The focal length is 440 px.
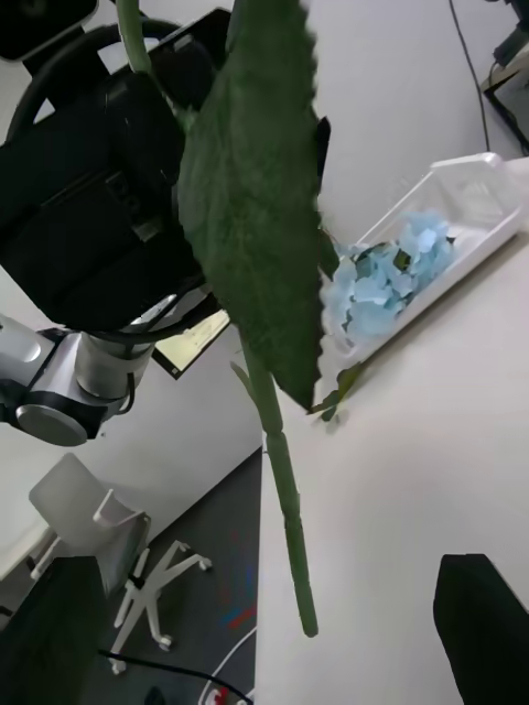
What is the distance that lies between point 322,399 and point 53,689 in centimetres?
68.4

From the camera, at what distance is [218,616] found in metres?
1.877

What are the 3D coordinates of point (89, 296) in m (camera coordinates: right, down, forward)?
(-0.059, -0.020, 0.152)

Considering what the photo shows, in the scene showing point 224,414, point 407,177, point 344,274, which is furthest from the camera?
point 224,414

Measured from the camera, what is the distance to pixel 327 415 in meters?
0.652

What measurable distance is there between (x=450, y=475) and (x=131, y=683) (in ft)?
7.558

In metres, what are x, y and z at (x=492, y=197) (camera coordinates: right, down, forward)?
(0.358, -0.241, 0.660)

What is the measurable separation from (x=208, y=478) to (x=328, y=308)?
8.325ft

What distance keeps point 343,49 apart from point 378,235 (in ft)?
5.549

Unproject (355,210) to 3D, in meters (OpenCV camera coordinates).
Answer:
(0.517, -0.769, 2.318)

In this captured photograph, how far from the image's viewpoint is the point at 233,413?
279.1 cm

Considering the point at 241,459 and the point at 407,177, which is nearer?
the point at 407,177

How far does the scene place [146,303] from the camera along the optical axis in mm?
157

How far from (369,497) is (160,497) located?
2.816m

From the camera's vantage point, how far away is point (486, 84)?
6.556ft

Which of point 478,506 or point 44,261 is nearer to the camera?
point 44,261

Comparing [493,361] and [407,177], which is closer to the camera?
[493,361]

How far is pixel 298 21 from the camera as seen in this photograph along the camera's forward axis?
5.2cm

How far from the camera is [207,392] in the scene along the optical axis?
2.733 m

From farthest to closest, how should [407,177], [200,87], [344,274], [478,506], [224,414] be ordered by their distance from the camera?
[224,414], [407,177], [344,274], [478,506], [200,87]

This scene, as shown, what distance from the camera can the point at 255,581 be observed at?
6.104 feet

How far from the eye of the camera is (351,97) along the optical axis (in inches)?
83.02

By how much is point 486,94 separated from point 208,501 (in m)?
2.788
